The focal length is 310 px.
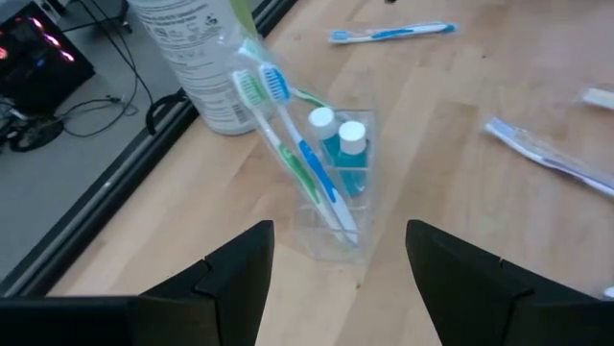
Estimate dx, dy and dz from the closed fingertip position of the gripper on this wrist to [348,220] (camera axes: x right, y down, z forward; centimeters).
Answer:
(2.4, 2.0, 16.2)

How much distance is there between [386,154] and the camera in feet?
1.178

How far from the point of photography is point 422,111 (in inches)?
15.10

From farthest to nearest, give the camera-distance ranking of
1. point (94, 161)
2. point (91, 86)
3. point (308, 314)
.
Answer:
point (91, 86) → point (94, 161) → point (308, 314)

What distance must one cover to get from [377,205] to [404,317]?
0.110 meters

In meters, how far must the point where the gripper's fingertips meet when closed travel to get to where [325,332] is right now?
0.200

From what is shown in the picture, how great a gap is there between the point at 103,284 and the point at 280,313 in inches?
7.93

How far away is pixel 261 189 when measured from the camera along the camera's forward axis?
362 millimetres

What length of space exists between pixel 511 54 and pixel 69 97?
7.972ft

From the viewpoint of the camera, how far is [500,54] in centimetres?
41.1

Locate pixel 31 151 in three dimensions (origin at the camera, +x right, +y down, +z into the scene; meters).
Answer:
(-1.603, -0.141, 1.771)

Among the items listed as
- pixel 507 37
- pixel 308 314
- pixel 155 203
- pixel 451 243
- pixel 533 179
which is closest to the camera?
pixel 451 243

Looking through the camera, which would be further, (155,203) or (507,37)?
(507,37)

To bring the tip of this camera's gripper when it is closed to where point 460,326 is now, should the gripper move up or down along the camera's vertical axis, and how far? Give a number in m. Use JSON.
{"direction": "down", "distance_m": 0.017}

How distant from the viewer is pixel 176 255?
1.101 feet

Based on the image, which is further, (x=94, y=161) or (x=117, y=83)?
(x=117, y=83)

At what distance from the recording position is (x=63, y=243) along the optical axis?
349 millimetres

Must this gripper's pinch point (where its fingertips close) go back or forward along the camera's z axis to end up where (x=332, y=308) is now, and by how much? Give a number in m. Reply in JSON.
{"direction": "forward", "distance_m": 0.171}

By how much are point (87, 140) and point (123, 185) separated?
66.97 inches

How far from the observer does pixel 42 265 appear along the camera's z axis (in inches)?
13.27

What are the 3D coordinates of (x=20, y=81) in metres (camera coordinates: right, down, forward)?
(-1.673, -0.548, 1.784)

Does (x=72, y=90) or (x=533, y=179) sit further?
(x=72, y=90)

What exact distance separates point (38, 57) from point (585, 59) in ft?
8.138

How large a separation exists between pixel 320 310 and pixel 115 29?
9.372 feet

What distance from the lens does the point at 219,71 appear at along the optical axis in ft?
1.074

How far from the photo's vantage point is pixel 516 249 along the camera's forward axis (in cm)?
28.0

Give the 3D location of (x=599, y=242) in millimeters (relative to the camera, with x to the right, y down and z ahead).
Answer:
(255, 59, 271)
